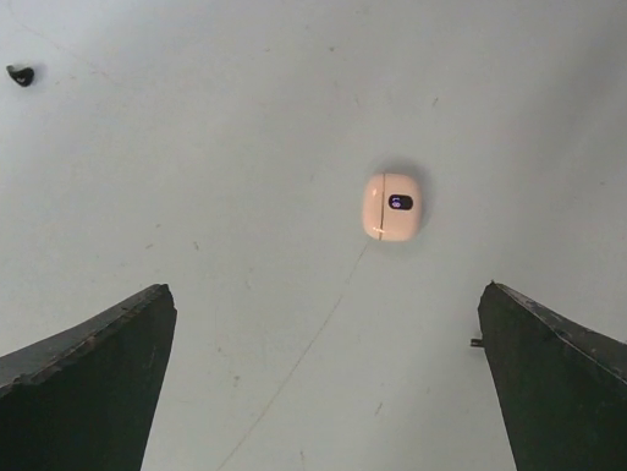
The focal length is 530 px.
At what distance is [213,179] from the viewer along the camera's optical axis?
0.438m

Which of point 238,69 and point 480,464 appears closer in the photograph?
point 480,464

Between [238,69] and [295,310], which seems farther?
[238,69]

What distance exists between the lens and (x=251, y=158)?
442 millimetres

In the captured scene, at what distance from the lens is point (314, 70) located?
0.466 meters

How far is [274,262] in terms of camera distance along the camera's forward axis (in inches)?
16.31

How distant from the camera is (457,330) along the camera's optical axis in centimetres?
39.1

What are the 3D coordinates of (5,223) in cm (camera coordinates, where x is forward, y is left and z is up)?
(43.5, 25.2, 1.0)

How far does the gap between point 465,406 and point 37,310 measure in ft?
1.088

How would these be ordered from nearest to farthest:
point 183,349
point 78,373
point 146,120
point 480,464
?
1. point 78,373
2. point 480,464
3. point 183,349
4. point 146,120

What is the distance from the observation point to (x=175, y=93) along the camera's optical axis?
46.5 cm

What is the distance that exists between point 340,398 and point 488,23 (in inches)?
13.93

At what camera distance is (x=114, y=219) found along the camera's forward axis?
1.416 feet

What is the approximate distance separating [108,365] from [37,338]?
1.141 ft

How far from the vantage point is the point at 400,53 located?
46.8 cm

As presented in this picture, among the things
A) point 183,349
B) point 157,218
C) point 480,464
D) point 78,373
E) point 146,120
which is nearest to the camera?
point 78,373

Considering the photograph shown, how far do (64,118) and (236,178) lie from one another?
16.5cm

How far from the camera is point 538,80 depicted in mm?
454

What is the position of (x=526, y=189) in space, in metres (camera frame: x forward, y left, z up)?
(0.423, -0.174, 0.038)

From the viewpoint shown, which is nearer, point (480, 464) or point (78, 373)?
point (78, 373)

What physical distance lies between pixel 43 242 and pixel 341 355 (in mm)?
255

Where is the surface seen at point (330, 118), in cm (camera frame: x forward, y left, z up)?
(45.0, -1.5, 10.0)

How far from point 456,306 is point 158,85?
31.7 centimetres
